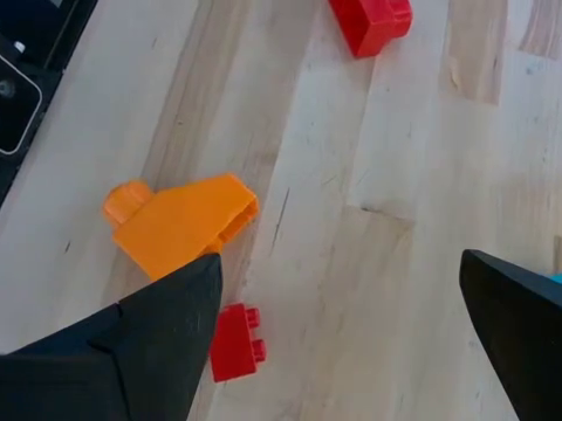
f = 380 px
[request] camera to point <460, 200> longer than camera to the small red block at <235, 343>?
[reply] yes
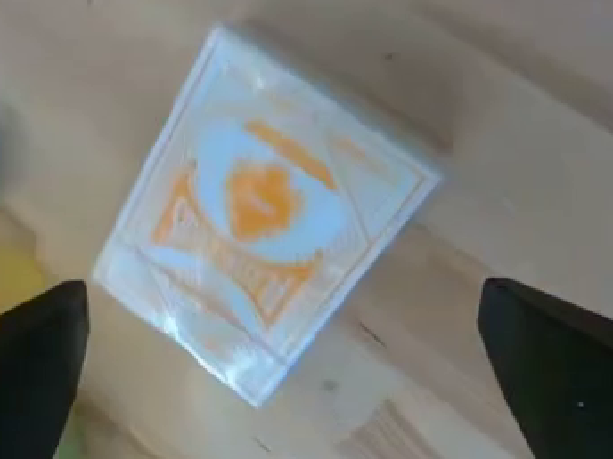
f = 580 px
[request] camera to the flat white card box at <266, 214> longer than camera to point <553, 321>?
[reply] yes
